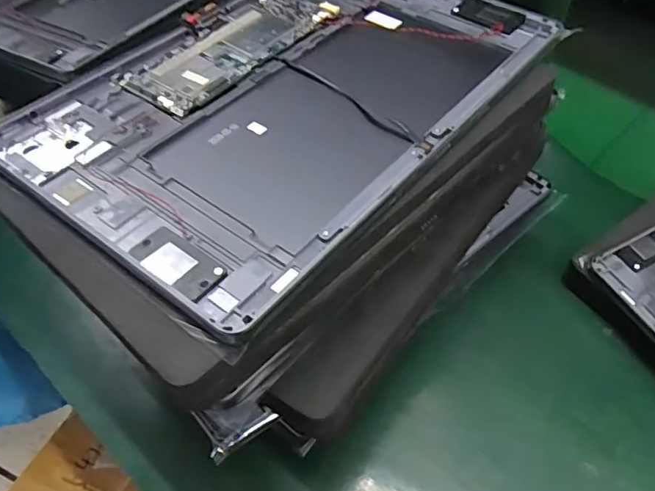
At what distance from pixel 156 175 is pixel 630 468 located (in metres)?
0.29

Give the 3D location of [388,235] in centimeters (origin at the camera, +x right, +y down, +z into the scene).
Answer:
(2.7, -0.4, 22.8)

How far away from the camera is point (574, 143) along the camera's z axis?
44.3cm

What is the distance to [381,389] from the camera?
0.30 meters

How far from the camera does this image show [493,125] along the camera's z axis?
0.25m

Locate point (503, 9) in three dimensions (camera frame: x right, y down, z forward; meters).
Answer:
(0.103, -0.137, 0.310)

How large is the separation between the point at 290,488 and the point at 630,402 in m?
0.21

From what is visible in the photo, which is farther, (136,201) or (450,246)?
(450,246)

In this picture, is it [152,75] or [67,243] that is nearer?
[67,243]

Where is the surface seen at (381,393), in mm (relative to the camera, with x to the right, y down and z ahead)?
(31, 86, 298)

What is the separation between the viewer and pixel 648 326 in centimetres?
30.0

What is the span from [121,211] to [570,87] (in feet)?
1.44

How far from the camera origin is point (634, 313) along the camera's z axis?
12.10 inches

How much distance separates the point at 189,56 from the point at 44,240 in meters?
0.13

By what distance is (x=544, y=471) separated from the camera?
278mm

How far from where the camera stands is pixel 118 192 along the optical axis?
0.769ft

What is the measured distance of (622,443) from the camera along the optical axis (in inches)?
11.12

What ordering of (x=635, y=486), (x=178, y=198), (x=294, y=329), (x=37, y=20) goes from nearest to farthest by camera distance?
(x=294, y=329)
(x=178, y=198)
(x=635, y=486)
(x=37, y=20)

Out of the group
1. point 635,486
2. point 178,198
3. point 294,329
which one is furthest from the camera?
point 635,486

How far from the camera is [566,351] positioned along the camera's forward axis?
32.0cm

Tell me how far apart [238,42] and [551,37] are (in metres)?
0.17

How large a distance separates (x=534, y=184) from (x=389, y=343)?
0.16 metres

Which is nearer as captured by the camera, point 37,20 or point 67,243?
point 67,243
